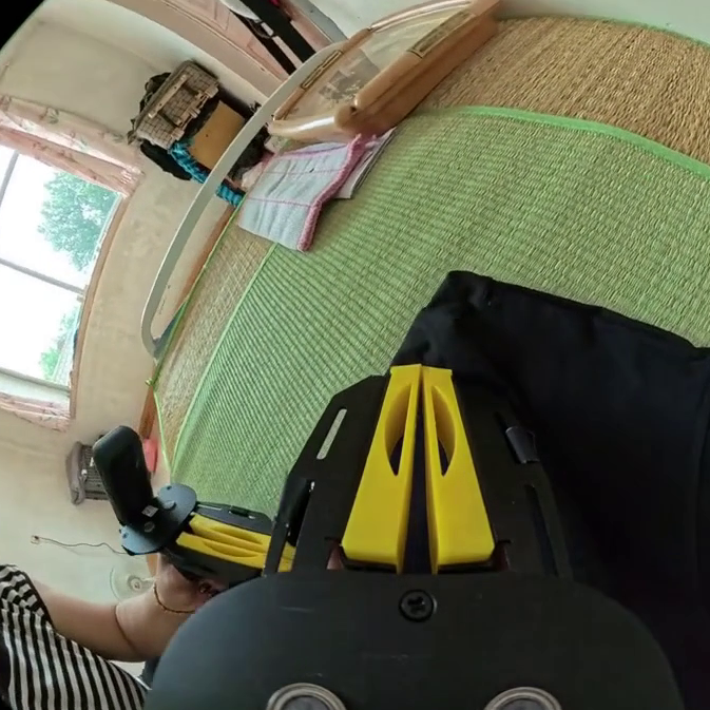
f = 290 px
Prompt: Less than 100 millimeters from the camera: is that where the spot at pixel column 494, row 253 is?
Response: No.

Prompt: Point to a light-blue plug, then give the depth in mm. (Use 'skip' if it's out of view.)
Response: skip

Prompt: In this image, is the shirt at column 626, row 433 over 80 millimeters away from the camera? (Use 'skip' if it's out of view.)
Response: Yes.

